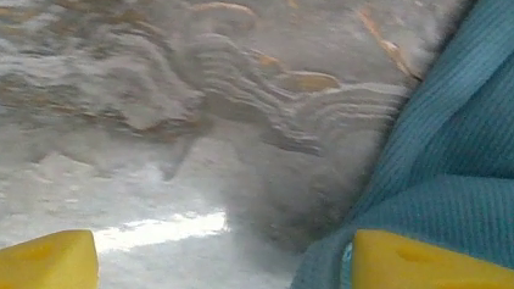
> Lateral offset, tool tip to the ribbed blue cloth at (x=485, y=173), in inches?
2.8 in to the right
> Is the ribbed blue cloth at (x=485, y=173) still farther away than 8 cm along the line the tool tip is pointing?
No
